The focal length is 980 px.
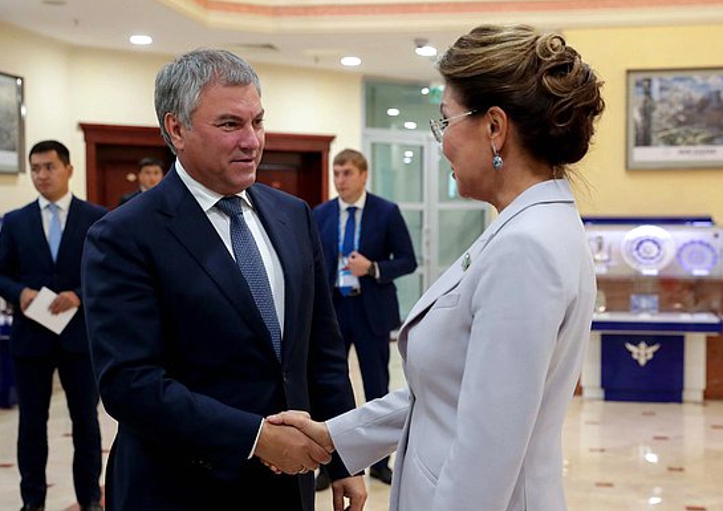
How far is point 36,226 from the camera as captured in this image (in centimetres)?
482

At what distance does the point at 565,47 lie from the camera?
5.44 feet

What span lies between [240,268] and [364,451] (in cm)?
47

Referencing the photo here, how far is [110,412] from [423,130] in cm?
1045

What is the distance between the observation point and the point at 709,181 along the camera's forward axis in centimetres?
823

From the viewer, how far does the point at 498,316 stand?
5.03 feet

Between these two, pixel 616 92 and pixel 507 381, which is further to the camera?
pixel 616 92

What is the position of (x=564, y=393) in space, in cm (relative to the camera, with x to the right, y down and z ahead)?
(35, 24, 167)

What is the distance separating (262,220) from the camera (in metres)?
2.27

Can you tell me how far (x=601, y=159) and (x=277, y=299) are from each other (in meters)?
6.66

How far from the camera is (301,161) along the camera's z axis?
1151 cm

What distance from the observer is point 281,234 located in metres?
2.27

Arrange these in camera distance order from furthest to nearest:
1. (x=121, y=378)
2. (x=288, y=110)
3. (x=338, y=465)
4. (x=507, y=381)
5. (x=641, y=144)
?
(x=288, y=110) → (x=641, y=144) → (x=338, y=465) → (x=121, y=378) → (x=507, y=381)

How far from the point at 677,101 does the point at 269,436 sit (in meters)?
7.09

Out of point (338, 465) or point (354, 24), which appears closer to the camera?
point (338, 465)

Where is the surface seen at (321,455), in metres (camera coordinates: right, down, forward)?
(-0.08, 0.42, 2.07)

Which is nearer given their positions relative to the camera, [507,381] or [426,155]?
[507,381]

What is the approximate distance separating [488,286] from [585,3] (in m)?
7.36

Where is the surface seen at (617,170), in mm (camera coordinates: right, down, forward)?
(2194, -727, 8372)

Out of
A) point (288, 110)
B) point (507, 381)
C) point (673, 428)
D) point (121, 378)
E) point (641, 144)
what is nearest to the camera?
point (507, 381)

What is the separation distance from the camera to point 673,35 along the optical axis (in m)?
8.27

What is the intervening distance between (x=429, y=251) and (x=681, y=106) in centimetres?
448

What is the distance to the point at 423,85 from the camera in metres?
12.0
